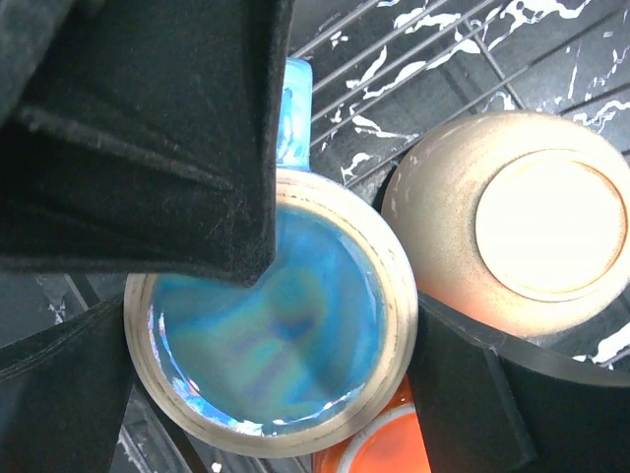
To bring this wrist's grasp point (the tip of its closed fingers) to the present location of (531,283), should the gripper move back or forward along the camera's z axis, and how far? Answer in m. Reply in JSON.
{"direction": "forward", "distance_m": 0.024}

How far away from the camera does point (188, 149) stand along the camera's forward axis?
7.5cm

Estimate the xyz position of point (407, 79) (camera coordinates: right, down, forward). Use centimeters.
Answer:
(5.4, -9.2, 25.7)

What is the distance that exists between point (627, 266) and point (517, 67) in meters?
0.135

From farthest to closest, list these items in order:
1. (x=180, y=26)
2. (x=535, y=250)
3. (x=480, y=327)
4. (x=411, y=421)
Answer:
1. (x=535, y=250)
2. (x=411, y=421)
3. (x=480, y=327)
4. (x=180, y=26)

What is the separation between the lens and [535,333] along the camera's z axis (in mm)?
190

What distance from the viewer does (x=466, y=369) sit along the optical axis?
0.097 meters

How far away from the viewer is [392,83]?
0.258 meters

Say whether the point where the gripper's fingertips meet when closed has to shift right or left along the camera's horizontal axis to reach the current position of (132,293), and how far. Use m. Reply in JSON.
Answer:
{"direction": "left", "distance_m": 0.035}

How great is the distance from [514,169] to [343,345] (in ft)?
0.339

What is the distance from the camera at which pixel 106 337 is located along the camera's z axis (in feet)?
0.354

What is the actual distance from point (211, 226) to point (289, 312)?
0.039 meters

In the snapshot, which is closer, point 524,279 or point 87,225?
point 87,225

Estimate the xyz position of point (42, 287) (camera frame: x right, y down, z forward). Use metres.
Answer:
(-0.179, 0.033, 0.264)

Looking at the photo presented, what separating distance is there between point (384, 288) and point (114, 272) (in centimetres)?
6.7

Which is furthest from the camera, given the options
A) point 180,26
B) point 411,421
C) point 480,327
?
point 411,421

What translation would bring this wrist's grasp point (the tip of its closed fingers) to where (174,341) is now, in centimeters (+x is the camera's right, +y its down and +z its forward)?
(-2.4, 0.8, -3.3)

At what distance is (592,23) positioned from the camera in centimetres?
25.4

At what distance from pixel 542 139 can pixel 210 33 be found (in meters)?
0.146

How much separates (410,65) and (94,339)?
0.230 metres

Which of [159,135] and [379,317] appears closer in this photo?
[159,135]

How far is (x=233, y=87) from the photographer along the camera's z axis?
0.074 m

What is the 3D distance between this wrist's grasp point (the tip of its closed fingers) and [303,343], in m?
0.036

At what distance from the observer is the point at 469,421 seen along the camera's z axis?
9.5 cm

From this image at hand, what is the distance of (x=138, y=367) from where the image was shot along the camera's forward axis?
11.2 cm

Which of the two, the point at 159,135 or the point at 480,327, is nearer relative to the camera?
the point at 159,135

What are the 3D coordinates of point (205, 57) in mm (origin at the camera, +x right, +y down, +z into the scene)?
(-18, -29, 68)
